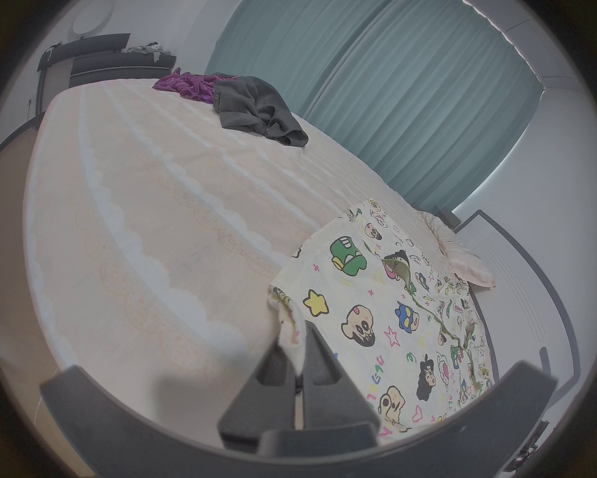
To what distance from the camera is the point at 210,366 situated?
63 mm

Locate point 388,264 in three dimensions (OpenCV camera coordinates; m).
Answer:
(0.130, 0.037, 0.213)

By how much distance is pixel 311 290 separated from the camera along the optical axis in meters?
0.12

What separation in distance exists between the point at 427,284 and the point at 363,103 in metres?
1.54

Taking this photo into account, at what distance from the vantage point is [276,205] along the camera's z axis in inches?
7.21

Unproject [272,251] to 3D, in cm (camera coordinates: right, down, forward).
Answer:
(-2.2, 1.1, 13.7)

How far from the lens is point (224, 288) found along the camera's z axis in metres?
0.10

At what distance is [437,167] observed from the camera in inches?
44.28

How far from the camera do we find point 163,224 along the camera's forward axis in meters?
0.10

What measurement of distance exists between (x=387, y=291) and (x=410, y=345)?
2.76 inches

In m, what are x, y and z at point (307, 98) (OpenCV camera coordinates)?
(0.087, -1.294, 1.193)

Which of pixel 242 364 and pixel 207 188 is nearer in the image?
pixel 242 364

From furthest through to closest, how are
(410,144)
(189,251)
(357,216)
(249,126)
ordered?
(410,144) → (249,126) → (357,216) → (189,251)

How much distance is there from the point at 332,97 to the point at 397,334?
169.7cm

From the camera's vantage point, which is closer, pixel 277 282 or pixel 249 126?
pixel 277 282

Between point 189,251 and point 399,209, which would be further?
point 399,209

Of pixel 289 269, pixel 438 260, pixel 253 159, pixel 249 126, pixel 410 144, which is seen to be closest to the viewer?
pixel 289 269

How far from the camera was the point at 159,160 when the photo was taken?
12.9 cm

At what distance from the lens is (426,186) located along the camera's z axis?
1250 millimetres

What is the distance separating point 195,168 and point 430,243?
0.88m

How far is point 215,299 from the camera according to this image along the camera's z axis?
0.288 ft

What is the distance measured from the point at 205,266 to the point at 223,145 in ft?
0.68

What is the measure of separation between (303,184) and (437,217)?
4.127 ft
